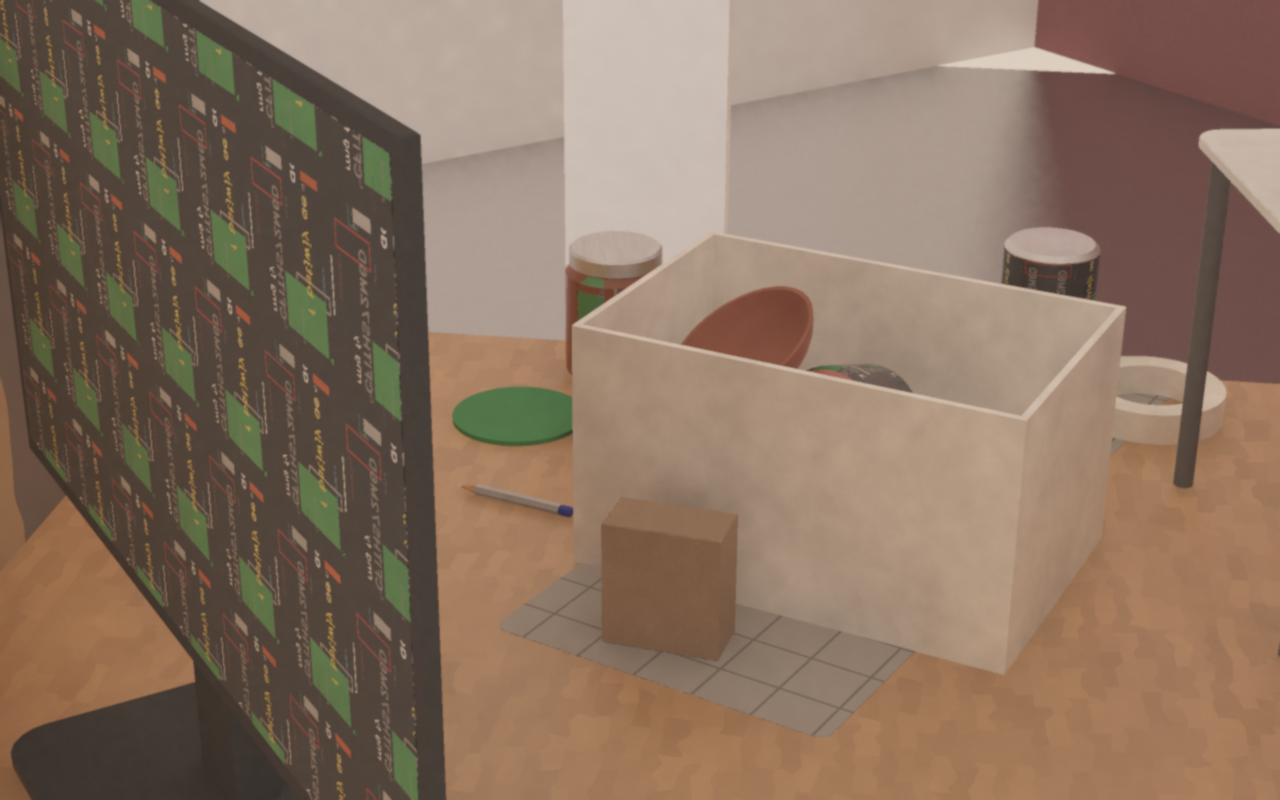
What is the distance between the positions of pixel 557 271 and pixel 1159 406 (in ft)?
9.74

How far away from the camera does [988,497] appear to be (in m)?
1.26

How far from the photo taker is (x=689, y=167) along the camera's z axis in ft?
10.46

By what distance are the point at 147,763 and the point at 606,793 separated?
25.6cm

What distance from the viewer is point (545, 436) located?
5.232ft

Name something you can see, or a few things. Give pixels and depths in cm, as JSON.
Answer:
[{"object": "pencil", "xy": [519, 499], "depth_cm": 149.7}, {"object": "coaster", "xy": [515, 416], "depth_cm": 162.7}]

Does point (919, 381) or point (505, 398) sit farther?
point (505, 398)

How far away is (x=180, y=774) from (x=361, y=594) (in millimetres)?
355

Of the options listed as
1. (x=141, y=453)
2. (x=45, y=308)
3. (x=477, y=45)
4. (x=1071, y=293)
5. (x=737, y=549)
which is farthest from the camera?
(x=477, y=45)

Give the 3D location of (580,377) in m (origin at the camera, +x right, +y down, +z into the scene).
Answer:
(-0.038, -0.014, 1.369)

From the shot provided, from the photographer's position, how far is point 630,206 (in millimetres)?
3228

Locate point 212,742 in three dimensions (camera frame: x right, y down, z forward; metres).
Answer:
(-0.233, 0.187, 1.168)

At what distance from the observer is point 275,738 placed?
102.9cm

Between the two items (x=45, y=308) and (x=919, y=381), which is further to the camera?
(x=919, y=381)

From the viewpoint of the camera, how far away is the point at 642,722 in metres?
1.25

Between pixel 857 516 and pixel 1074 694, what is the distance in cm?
16.7

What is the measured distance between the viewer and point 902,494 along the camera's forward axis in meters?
1.29

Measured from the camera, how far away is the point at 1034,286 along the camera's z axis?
1655mm
